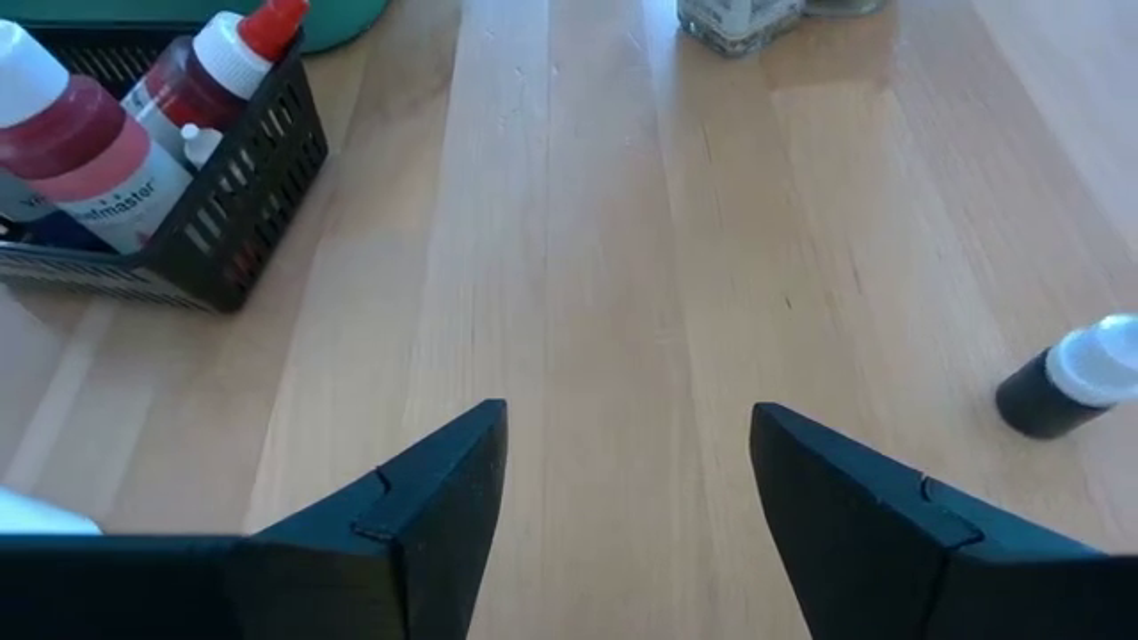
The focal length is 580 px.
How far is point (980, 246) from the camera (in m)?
0.191
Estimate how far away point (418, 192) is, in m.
0.238
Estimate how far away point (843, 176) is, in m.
0.213
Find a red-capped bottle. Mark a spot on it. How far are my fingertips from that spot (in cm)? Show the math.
Where the fingertips would meet: at (627, 426), depth ≈ 11.0 cm
Red-capped bottle: at (196, 89), depth ≈ 20.2 cm
Ahead = object depth - fingertip depth = 20.2 - 11.0 = 9.2 cm
Right of the fingertips ≈ -14.4 cm
Down from the fingertips ≈ -10.3 cm
Straight-line distance = √(ahead² + right² + down²) = √(9.2² + (-14.4)² + (-10.3)²) = 20.0 cm
